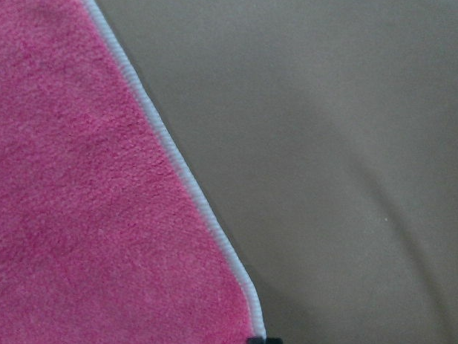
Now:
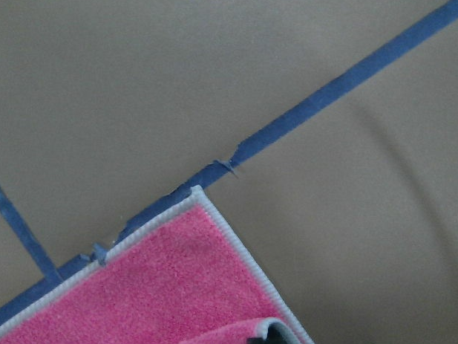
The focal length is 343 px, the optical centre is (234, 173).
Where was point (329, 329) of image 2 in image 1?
[194, 127]
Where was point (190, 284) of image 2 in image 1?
[37, 59]
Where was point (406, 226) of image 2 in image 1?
[287, 11]
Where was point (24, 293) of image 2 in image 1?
out of view
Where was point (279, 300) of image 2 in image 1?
[139, 85]
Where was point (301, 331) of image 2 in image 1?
[161, 125]
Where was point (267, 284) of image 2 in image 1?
[127, 66]
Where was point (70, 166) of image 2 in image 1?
out of view
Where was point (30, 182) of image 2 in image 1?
out of view
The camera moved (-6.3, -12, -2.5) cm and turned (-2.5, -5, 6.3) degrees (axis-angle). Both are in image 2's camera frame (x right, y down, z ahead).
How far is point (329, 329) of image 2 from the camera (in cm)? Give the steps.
In image 1: (194, 127)
Lens distortion: small
With the camera's turn undone = (194, 127) rotated by (2.5, 5, -6.3) degrees = (218, 115)
Disparity in y = 115 − 329 = -214 px
Pixels from centre = 115 − 173 = -58 px
Depth = (focal length × move down − pixels from centre × move ahead) / disparity = (343 × (-12) − (-58) × (-2.5)) / (-214) = (-4116 − 145) / (-214) = -4261 / (-214) = 19.9 cm
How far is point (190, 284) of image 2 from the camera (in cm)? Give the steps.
In image 1: (37, 59)
Lens distortion: small
With the camera's turn undone = (37, 59) rotated by (2.5, 5, -6.3) degrees = (61, 68)
Disparity in y = 68 − 284 = -216 px
Pixels from centre = 68 − 173 = -105 px
Depth = (focal length × move down − pixels from centre × move ahead) / disparity = (343 × (-12) − (-105) × (-2.5)) / (-216) = (-4116 − 262.5) / (-216) = -4378.5 / (-216) = 20.3 cm
